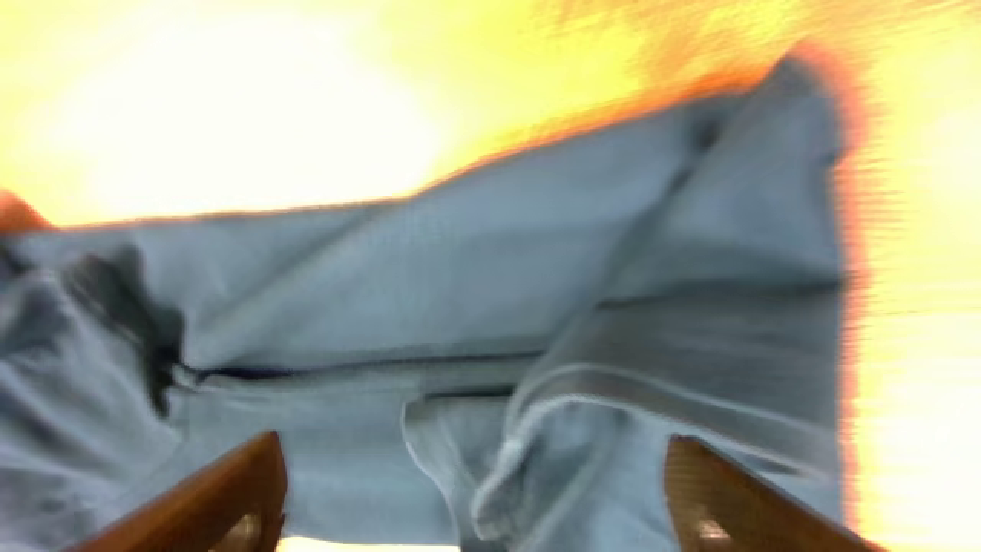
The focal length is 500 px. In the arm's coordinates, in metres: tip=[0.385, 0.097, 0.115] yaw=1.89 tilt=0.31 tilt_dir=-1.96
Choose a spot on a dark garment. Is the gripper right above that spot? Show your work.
Dark garment: at (475, 336)
Where the gripper would land: (556, 289)
Offset right in the image ~ -0.037 m
Offset up in the image ~ -0.026 m
Image right, in the arm's axes = (cos(yaw), sin(yaw)) = (cos(1.89), sin(1.89)) = (-0.314, 0.949)
Image up, in the arm's axes = (-sin(yaw), cos(yaw)) = (-0.949, -0.314)
Move = offset right * image right + offset up * image up = -0.037 * (-0.314, 0.949) + (-0.026) * (-0.949, -0.314) = (0.036, -0.027) m
New position = tip + move = (0.385, 0.097) + (0.036, -0.027) = (0.421, 0.070) m
Distance to move = sqrt(0.036**2 + (-0.027)**2) = 0.045 m
Lined up (within 0.02 m)? 0.045 >= 0.02, so no
